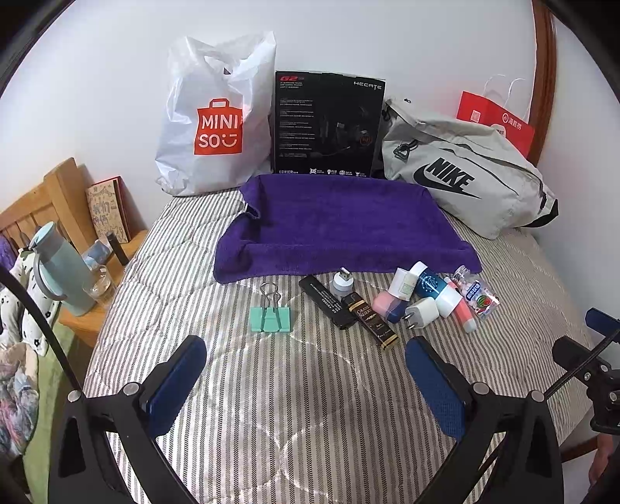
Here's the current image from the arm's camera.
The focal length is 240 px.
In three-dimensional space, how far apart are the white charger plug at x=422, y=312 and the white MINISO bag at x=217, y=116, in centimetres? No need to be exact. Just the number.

42

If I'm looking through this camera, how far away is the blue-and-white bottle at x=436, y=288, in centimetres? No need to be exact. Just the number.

25

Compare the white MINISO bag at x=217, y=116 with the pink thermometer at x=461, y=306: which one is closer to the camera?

pink thermometer

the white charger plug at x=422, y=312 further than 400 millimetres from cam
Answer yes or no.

no

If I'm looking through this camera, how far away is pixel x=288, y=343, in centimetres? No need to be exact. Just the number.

24

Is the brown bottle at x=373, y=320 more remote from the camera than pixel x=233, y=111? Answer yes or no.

no

